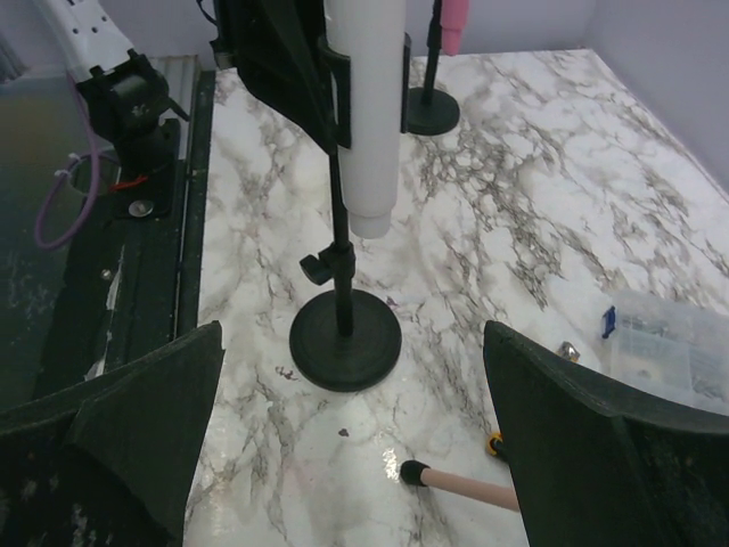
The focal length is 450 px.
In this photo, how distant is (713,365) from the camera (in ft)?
1.420

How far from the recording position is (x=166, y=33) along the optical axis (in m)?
0.751

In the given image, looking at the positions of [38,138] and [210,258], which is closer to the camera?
[210,258]

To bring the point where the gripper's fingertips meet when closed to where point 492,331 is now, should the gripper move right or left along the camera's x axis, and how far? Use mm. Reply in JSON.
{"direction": "right", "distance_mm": 45}

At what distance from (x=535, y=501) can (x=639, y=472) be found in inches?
1.88

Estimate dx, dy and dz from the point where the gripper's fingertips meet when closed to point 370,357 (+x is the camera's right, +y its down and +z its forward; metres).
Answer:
(0.008, 0.060, 0.291)

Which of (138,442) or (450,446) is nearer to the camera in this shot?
(138,442)

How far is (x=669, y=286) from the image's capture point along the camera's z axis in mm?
523

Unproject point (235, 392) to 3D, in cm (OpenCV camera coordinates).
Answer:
(-12.9, 11.2, 43.2)

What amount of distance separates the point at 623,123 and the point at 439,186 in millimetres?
354

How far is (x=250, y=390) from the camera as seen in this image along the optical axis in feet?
1.423

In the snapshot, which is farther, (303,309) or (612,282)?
(612,282)

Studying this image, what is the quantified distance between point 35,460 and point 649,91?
0.923 metres

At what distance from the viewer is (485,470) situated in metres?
0.396

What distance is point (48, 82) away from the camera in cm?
72.6

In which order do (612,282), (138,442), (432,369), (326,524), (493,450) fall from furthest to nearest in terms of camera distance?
(612,282)
(432,369)
(493,450)
(326,524)
(138,442)

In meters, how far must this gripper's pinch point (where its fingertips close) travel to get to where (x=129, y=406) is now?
0.072

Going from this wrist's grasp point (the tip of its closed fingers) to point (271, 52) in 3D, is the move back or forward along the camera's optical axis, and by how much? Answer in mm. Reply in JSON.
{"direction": "forward", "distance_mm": 92}

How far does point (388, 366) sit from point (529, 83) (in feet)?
1.966

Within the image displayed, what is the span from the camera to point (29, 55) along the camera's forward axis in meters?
0.738

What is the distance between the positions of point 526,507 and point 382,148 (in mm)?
163

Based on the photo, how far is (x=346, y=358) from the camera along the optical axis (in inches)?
17.30

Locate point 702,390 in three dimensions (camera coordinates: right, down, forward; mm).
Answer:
(316, 107, 417)

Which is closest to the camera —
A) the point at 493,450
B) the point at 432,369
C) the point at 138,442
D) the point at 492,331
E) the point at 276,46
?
the point at 138,442

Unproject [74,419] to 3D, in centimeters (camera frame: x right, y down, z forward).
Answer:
(-5.1, 2.5, 7.7)

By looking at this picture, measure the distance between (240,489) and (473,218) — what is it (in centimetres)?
40.6

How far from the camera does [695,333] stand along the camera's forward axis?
445 millimetres
